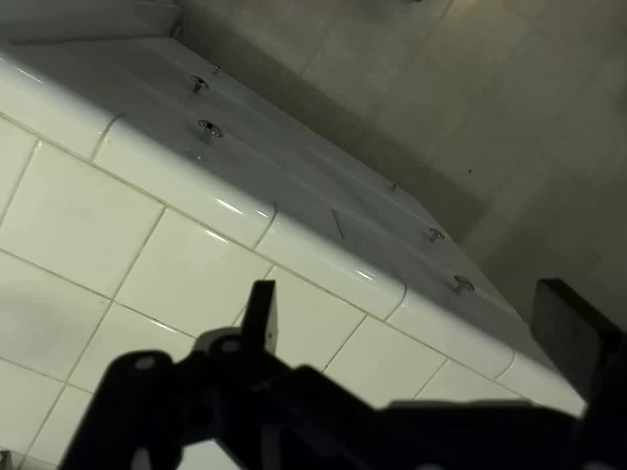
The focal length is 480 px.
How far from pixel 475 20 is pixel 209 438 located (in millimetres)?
1389

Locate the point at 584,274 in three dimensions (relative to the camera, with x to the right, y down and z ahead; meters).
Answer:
(0.922, 0.135, 1.620)

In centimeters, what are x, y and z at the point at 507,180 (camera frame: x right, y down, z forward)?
(58.9, -16.5, 144.8)

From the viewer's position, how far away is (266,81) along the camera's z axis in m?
1.276

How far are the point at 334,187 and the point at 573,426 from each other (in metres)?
0.643

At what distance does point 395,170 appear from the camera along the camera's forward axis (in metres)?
1.407

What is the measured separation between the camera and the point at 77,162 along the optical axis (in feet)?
1.300

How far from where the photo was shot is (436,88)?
1323mm

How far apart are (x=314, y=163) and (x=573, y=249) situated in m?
1.161

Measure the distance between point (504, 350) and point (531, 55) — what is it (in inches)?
42.51

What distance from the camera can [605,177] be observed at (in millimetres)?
1477

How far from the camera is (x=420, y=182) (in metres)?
1.428

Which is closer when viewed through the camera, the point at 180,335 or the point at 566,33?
the point at 180,335

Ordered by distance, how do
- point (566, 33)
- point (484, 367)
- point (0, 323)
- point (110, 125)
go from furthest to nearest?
1. point (566, 33)
2. point (484, 367)
3. point (0, 323)
4. point (110, 125)

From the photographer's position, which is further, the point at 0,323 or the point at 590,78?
the point at 590,78

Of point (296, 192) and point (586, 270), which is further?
point (586, 270)

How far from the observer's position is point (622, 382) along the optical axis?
0.092m

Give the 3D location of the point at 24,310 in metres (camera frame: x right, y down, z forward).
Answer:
(-0.267, 0.070, 0.446)

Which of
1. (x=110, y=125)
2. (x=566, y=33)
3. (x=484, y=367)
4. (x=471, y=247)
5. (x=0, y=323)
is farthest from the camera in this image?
(x=471, y=247)

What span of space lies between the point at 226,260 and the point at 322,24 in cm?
98.4

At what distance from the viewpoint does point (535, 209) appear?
1.494 metres

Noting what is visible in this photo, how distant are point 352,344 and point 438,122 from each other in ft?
3.339

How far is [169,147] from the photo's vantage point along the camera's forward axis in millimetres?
415
